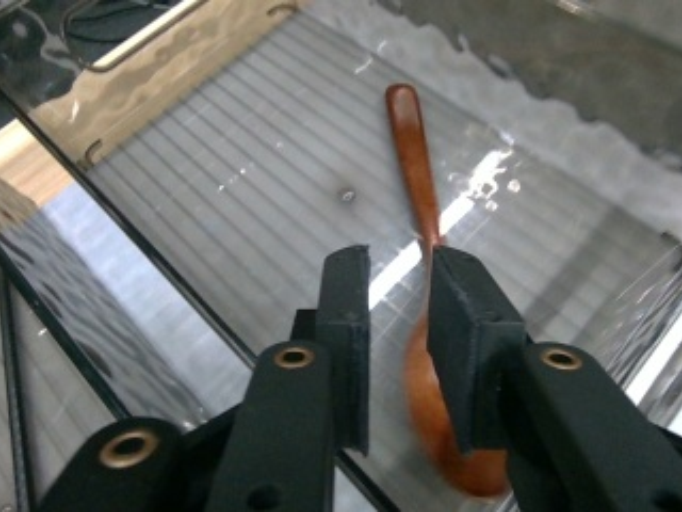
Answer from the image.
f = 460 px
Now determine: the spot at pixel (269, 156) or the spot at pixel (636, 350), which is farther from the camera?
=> The spot at pixel (269, 156).
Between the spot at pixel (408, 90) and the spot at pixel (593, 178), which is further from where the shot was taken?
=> The spot at pixel (408, 90).
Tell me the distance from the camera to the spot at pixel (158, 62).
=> 24.3 centimetres.
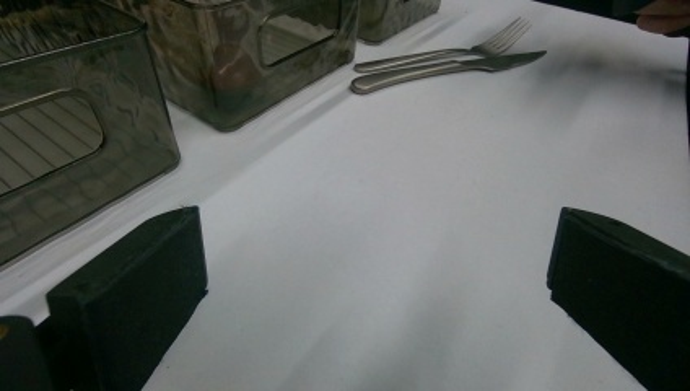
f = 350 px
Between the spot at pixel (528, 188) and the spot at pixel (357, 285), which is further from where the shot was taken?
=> The spot at pixel (528, 188).
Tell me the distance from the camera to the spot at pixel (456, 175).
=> 21.7 centimetres.
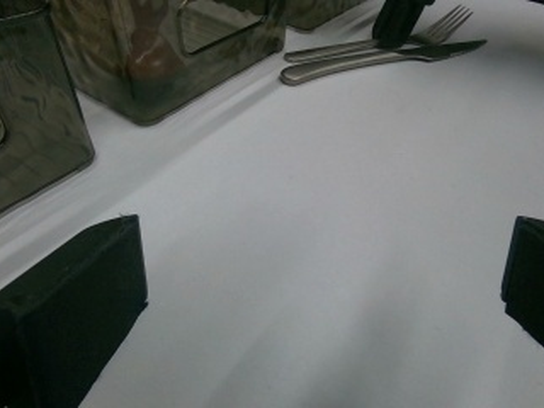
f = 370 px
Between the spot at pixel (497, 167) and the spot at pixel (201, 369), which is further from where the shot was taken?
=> The spot at pixel (497, 167).
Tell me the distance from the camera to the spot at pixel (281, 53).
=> 29.9 centimetres.
